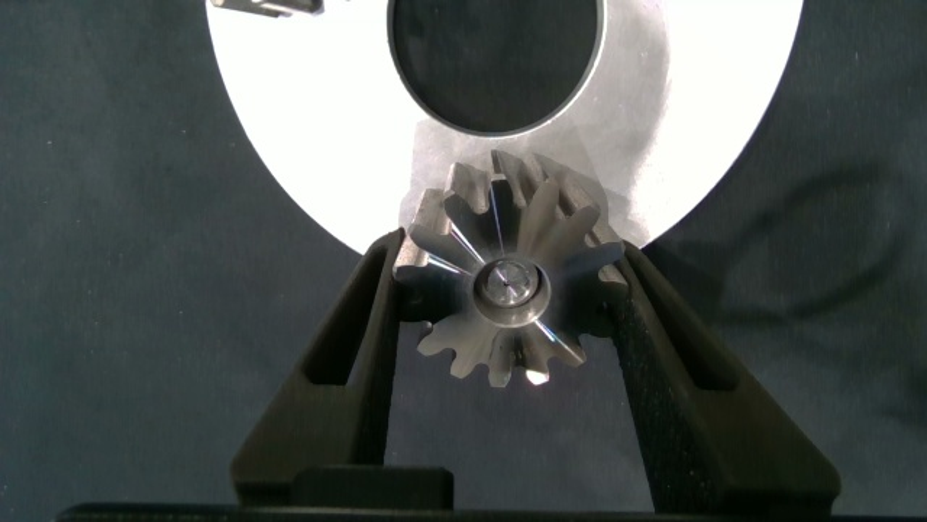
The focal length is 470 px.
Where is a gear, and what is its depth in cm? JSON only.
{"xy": [507, 270], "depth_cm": 10.6}
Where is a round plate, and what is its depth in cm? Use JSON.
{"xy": [652, 128], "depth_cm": 12.0}
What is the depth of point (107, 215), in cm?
14.5
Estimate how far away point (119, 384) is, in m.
0.171
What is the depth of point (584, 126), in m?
0.122
